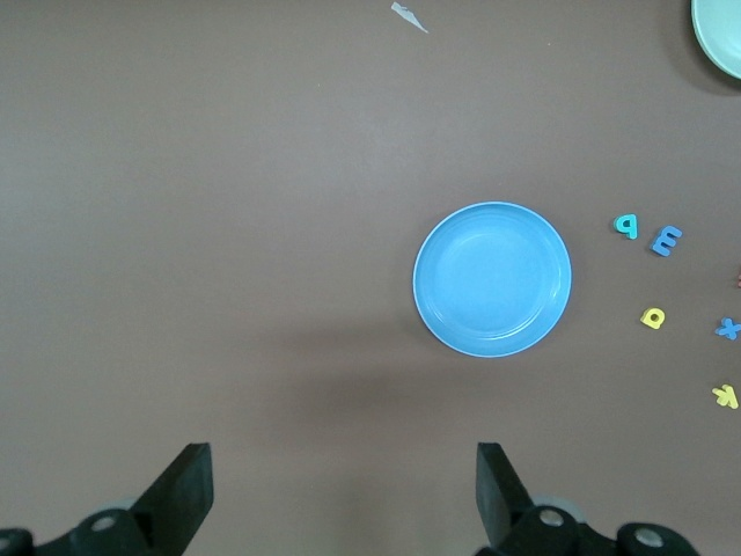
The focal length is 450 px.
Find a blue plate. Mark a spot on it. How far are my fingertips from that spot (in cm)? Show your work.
Where the fingertips would meet: pixel (345, 452), depth ≈ 16.4 cm
Blue plate: pixel (492, 269), depth ≈ 57.5 cm
Ahead = object depth − fingertip depth = 57.5 − 16.4 = 41.1 cm
Right of the fingertips ≈ 16.2 cm
Down from the fingertips ≈ -8.0 cm
Straight-line distance = √(ahead² + right² + down²) = √(41.1² + 16.2² + (-8.0)²) = 44.9 cm
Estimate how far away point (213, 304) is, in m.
0.594
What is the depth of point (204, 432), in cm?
61.9
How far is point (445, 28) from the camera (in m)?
0.540
